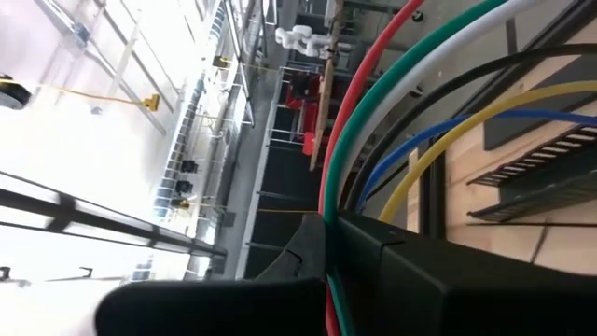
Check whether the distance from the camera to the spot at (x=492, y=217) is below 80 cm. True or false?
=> true
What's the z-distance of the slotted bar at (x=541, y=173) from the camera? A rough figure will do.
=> 34 cm
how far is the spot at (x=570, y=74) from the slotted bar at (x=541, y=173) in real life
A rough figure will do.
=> 11 cm
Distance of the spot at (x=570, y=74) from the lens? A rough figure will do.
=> 32 cm
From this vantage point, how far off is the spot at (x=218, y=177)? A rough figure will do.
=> 462 cm
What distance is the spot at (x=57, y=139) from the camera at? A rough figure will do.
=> 248 cm
